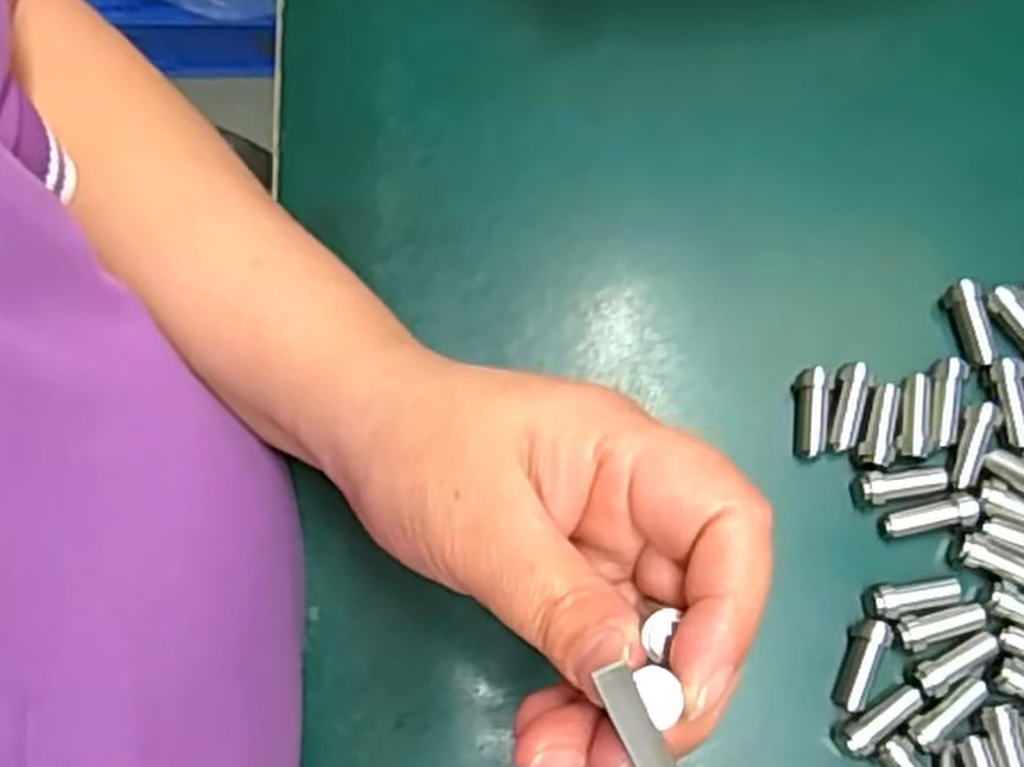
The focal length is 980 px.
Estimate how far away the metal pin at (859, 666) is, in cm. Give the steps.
Edges: (880, 619), (843, 712)
True size: about 2.9 cm
Apparent size = sqrt((880 - 843)^2 + (712 - 619)^2) = 100 px
Distance from the camera = focal length * true size / apparent size = 980 * 2.9 / 100 = 28.4 cm
